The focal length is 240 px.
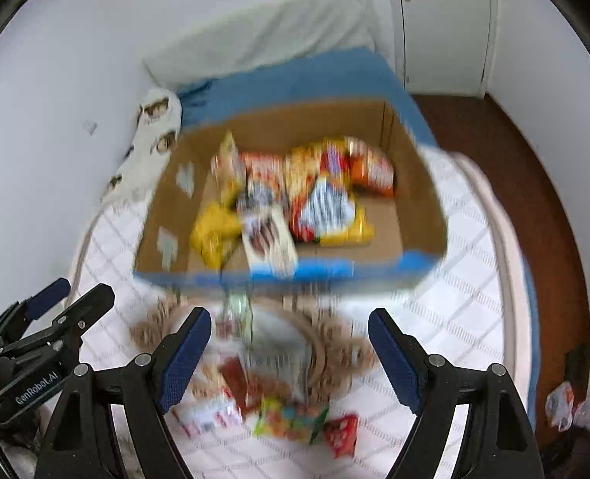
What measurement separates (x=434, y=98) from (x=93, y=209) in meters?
2.744

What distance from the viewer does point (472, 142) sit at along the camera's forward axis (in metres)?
1.352

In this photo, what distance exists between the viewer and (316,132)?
369 mm

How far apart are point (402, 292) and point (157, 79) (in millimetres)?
2109

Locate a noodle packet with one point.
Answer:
[325,204]

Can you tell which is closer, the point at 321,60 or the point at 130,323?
the point at 130,323

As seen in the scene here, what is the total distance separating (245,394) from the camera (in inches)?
11.41

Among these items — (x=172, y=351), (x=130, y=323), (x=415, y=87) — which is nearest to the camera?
(x=172, y=351)

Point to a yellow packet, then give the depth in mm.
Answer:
[213,232], 339 mm

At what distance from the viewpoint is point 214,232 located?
33.9cm

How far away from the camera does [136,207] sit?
38.9cm

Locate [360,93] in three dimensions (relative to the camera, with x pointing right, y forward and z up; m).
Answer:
(0.352, 1.074, 0.789)

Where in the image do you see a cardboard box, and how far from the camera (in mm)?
[419,201], 267 mm

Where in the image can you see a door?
(446,34)

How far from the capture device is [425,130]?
872 mm

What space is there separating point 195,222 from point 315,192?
0.216 metres

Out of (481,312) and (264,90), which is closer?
(481,312)

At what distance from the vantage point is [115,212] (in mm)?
398

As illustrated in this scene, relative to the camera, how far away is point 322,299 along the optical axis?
321 millimetres

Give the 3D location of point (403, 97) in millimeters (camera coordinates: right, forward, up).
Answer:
(563, 993, 745)

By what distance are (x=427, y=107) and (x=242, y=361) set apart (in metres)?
2.245
